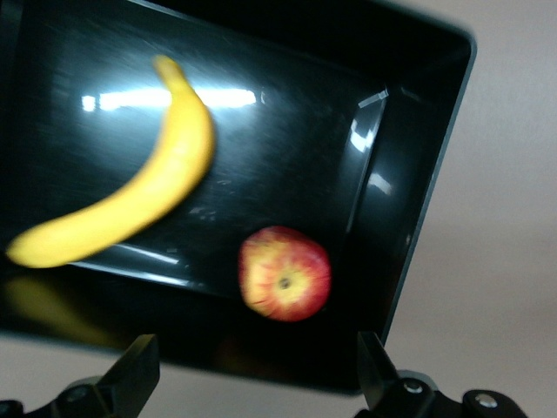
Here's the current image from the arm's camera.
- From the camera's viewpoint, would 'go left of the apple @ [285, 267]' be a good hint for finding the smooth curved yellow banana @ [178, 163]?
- Yes
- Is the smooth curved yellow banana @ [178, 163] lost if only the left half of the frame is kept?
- No
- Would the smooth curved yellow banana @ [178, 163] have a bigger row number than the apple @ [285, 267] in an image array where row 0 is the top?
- No
